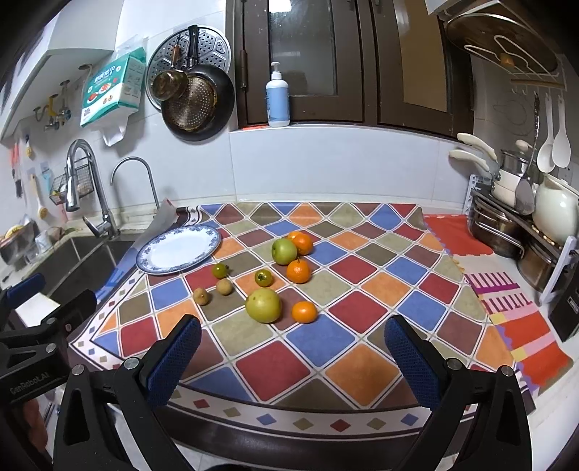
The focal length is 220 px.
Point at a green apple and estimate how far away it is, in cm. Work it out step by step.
Location: (284, 252)
Edge pixels: (284, 238), (284, 265)
Size in pixels = 265 - 238 = 27 px
Real size ≈ 4.9 cm
Distance = focal length * real size / size in pixels = 220 * 4.9 / 27 = 39.9 cm
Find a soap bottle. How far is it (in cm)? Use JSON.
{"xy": [276, 89], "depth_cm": 46.3}
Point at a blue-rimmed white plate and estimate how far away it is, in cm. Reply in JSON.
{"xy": [177, 249], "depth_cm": 48.8}
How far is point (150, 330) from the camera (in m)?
0.284
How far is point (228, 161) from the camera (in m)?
0.574
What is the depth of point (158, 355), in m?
0.069
